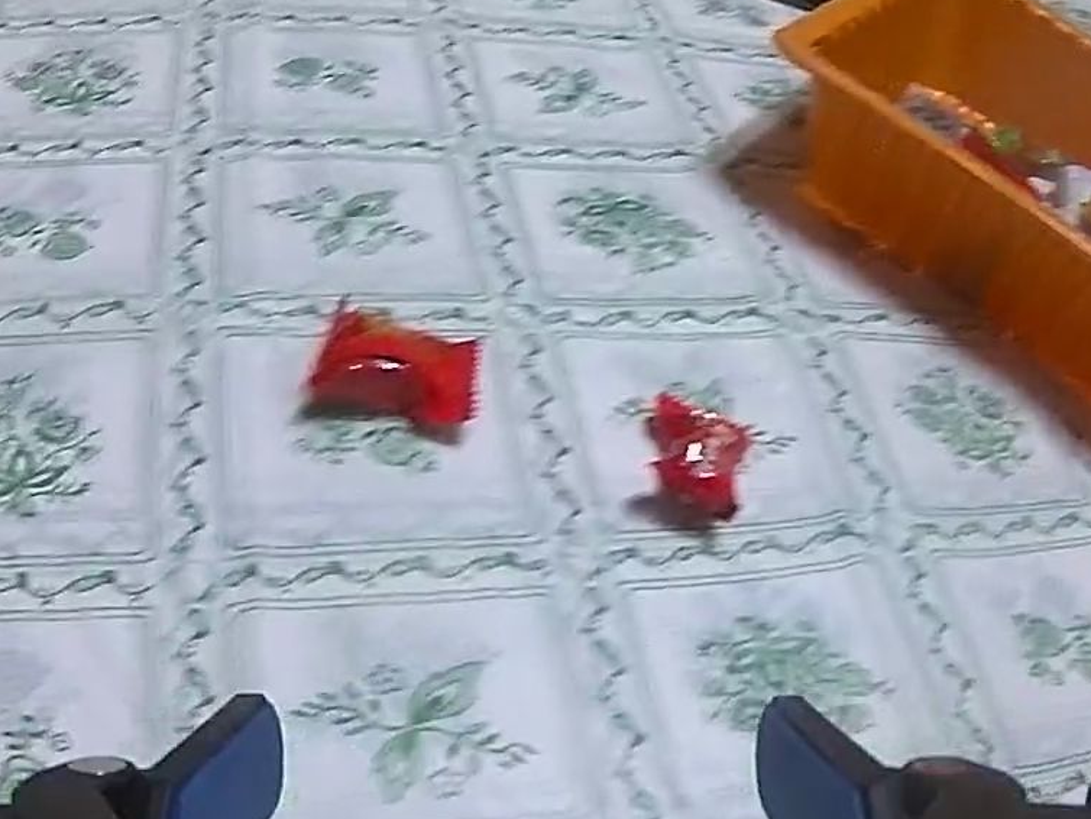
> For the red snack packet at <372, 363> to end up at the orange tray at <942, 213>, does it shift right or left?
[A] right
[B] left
[A]
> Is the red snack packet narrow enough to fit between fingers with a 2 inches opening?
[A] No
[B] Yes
[B]
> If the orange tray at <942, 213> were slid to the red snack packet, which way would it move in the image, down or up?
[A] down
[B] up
[A]
